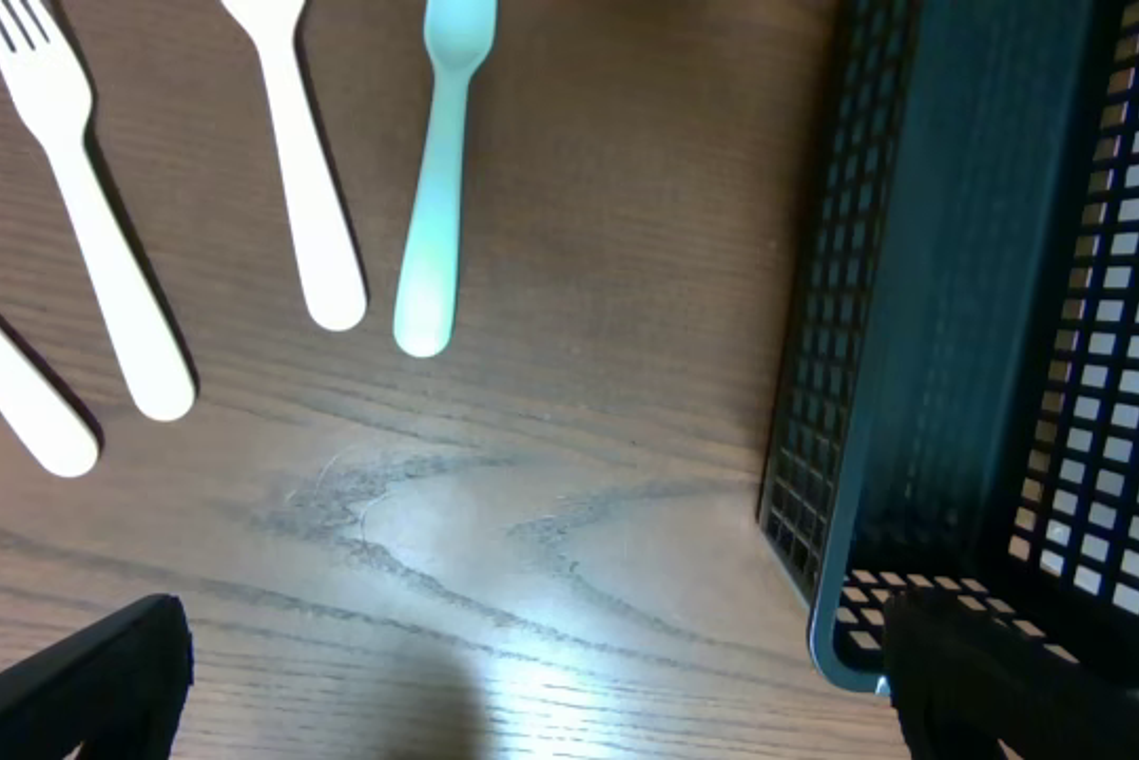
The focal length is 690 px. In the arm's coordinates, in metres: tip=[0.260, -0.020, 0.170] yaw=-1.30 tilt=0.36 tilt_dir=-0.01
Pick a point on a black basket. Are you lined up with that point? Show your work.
Black basket: pixel (996, 465)
Going straight down, the gripper lands at: (509, 413)
Error right in the image ≈ 0.209 m
Error up in the image ≈ -0.023 m
Image right, in the arm's axes = (cos(yaw), sin(yaw)) = (cos(-1.30), sin(-1.30)) = (0.267, -0.964)
Image up, in the arm's axes = (-sin(yaw), cos(yaw)) = (0.964, 0.267)
Move = error right * image right + error up * image up = 0.209 * (0.267, -0.964) + (-0.023) * (0.964, 0.267) = (0.034, -0.208) m
Target = tip + move = (0.260, -0.020) + (0.034, -0.208) = (0.294, -0.228) m
Distance to move = sqrt(0.034^2 + (-0.208)^2) = 0.211 m
Lined up (within 0.02 m)? 0.211 >= 0.02, so no
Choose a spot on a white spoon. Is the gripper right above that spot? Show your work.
White spoon: pixel (43, 421)
Going straight down, the gripper lands at: (509, 413)
Error right in the image ≈ -0.177 m
Error up in the image ≈ -0.003 m
Image right, in the arm's axes = (cos(yaw), sin(yaw)) = (cos(-1.30), sin(-1.30)) = (0.267, -0.964)
Image up, in the arm's axes = (-sin(yaw), cos(yaw)) = (0.964, 0.267)
Move = error right * image right + error up * image up = -0.177 * (0.267, -0.964) + (-0.003) * (0.964, 0.267) = (-0.050, 0.170) m
Target = tip + move = (0.260, -0.020) + (-0.050, 0.170) = (0.210, 0.150) m
Distance to move = sqrt((-0.050)^2 + 0.170^2) = 0.177 m
Lined up (within 0.02 m)? 0.177 >= 0.02, so no
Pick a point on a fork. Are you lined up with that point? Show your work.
Fork: pixel (30, 45)
Going straight down, the gripper lands at: (509, 413)
Error right in the image ≈ -0.169 m
Error up in the image ≈ 0.132 m
Image right, in the arm's axes = (cos(yaw), sin(yaw)) = (cos(-1.30), sin(-1.30)) = (0.267, -0.964)
Image up, in the arm's axes = (-sin(yaw), cos(yaw)) = (0.964, 0.267)
Move = error right * image right + error up * image up = -0.169 * (0.267, -0.964) + 0.132 * (0.964, 0.267) = (0.082, 0.198) m
Target = tip + move = (0.260, -0.020) + (0.082, 0.198) = (0.342, 0.178) m
Distance to move = sqrt(0.082^2 + 0.198^2) = 0.214 m
Lined up (within 0.02 m)? 0.214 >= 0.02, so no
